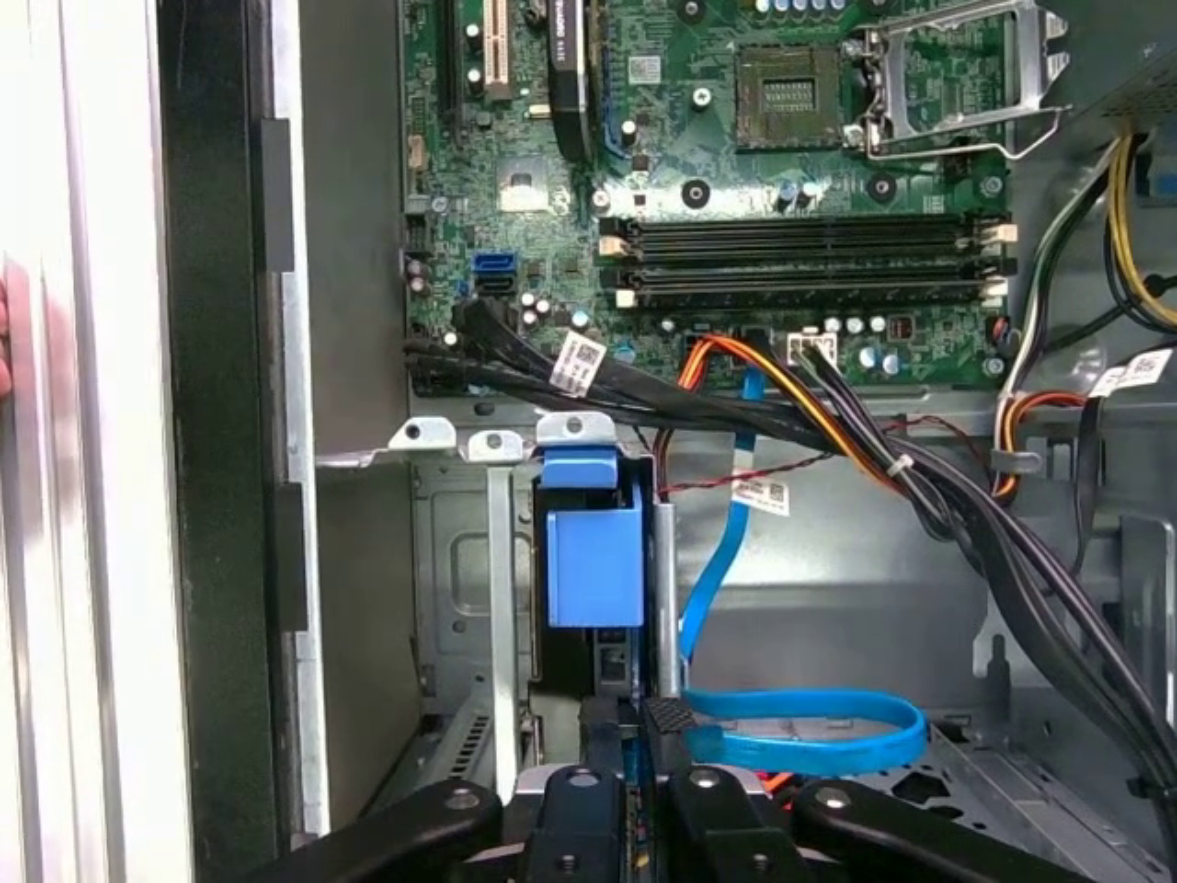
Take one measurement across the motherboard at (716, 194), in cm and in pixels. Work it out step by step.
True size ≈ 24.5 cm
Edges: (407, 194), (1008, 194)
Apparent size = 1008 - 407 = 601 px
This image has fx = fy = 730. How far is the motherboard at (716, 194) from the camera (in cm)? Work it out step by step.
Distance = focal length · true size / apparent size = 730 · 24.5 / 601 = 29.8 cm
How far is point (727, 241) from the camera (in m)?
0.29
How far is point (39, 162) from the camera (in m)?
0.33
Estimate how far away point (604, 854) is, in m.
0.09
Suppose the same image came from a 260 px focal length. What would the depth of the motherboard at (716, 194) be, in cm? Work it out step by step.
Distance = focal length · true size / apparent size = 260 · 24.5 / 601 = 10.6 cm
